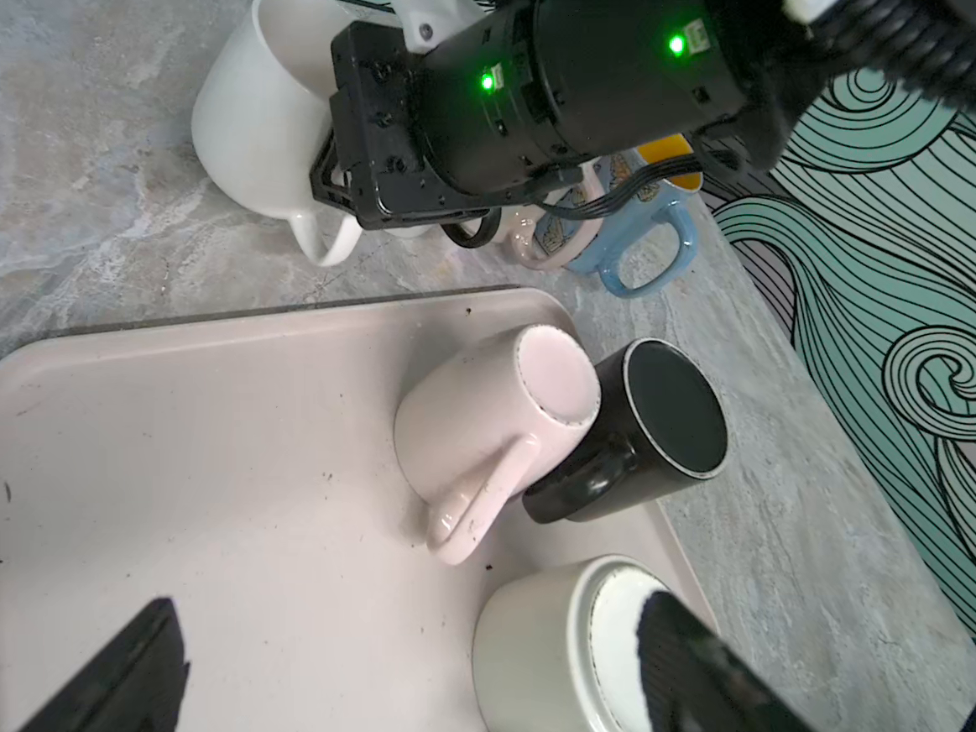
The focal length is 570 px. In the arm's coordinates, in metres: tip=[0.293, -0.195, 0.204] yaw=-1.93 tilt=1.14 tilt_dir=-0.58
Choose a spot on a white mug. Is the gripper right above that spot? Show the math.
White mug: at (259, 117)
Where the gripper would land: (201, 690)
Error right in the picture ≈ -0.032 m (as if seen from straight overhead; perspective puts the point's pixel right of the landing spot)
Error up in the picture ≈ 0.218 m
Picture right, in the arm's axes = (cos(yaw), sin(yaw)) = (cos(-1.93), sin(-1.93)) = (-0.352, -0.936)
Picture up, in the arm's axes = (-sin(yaw), cos(yaw)) = (0.936, -0.352)
Move = error right · picture right + error up · picture up = -0.032 · (-0.352, -0.936) + 0.218 · (0.936, -0.352) = (0.215, -0.047) m
Target = tip + move = (0.293, -0.195) + (0.215, -0.047) = (0.508, -0.242) m
Length of the move = √(0.215² + (-0.047)²) = 0.220 m
Lined up (within 0.02 m)? 0.220 ≥ 0.02, so no
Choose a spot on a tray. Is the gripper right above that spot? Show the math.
Tray: at (138, 476)
Where the gripper would land: (201, 690)
Error right in the picture ≈ -0.044 m
Error up in the picture ≈ 0.077 m
Picture right, in the arm's axes = (cos(yaw), sin(yaw)) = (cos(-1.93), sin(-1.93)) = (-0.352, -0.936)
Picture up, in the arm's axes = (-sin(yaw), cos(yaw)) = (0.936, -0.352)
Move = error right · picture right + error up · picture up = -0.044 · (-0.352, -0.936) + 0.077 · (0.936, -0.352) = (0.088, 0.014) m
Target = tip + move = (0.293, -0.195) + (0.088, 0.014) = (0.381, -0.181) m
Length of the move = √(0.088² + 0.014²) = 0.089 m
Lined up (within 0.02 m)? 0.089 ≥ 0.02, so no
